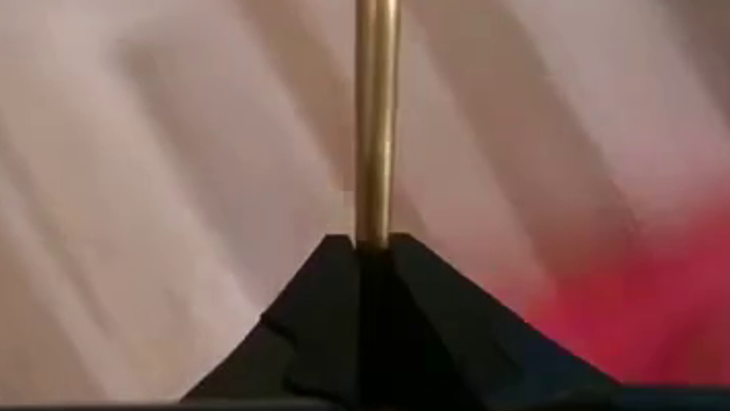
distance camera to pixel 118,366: 22 cm
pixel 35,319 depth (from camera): 21 cm
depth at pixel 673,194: 22 cm
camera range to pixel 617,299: 23 cm
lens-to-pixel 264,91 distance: 21 cm
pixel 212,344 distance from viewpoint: 22 cm
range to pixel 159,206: 21 cm
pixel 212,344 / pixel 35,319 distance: 6 cm
